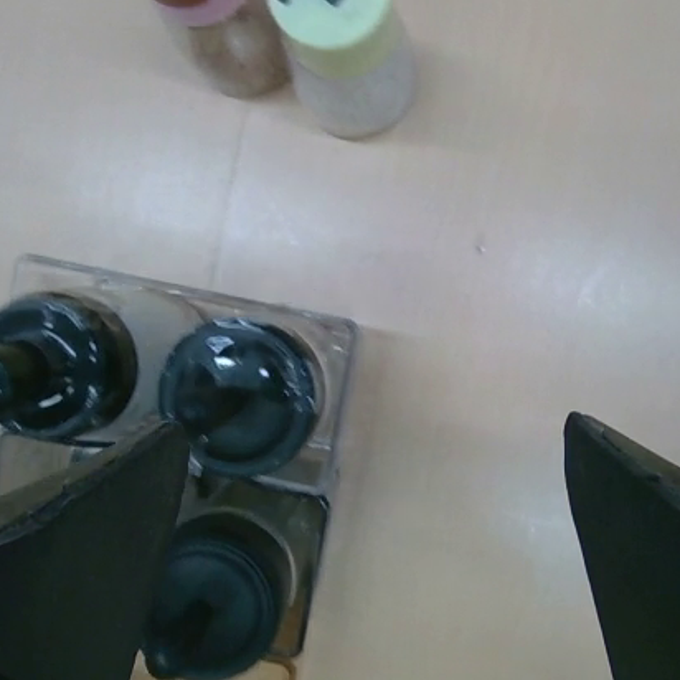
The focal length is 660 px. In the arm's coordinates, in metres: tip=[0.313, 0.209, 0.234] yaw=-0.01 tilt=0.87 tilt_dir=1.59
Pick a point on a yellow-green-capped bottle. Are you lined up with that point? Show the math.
Yellow-green-capped bottle: at (340, 27)
Spot straight below the gripper: (400, 381)
Error right in the image ≈ -0.017 m
Error up in the image ≈ 0.137 m
Image right, in the arm's axes = (cos(yaw), sin(yaw)) = (cos(-0.01), sin(-0.01)) = (1.000, -0.010)
Image up, in the arm's axes = (-sin(yaw), cos(yaw)) = (0.010, 1.000)
Move = error right × image right + error up × image up = -0.017 × (1.000, -0.010) + 0.137 × (0.010, 1.000) = (-0.016, 0.137) m
New position = tip + move = (0.313, 0.209) + (-0.016, 0.137) = (0.297, 0.346) m
Distance to move = √((-0.016)² + 0.137²) = 0.138 m
Lined up (within 0.02 m)? 0.138 ≥ 0.02, so no
